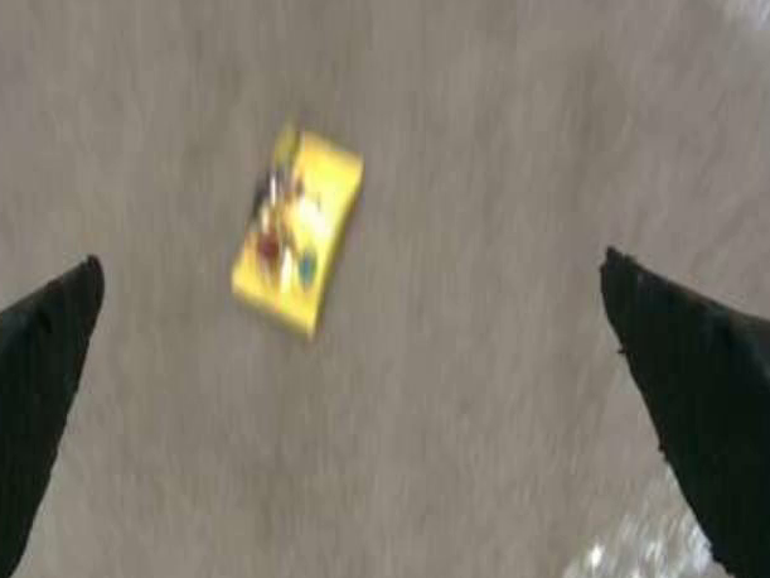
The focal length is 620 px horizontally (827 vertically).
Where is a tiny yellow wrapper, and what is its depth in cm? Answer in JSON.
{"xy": [298, 230], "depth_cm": 37.7}
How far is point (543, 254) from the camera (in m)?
0.349
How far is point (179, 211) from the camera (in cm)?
39.9
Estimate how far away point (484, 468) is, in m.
0.345
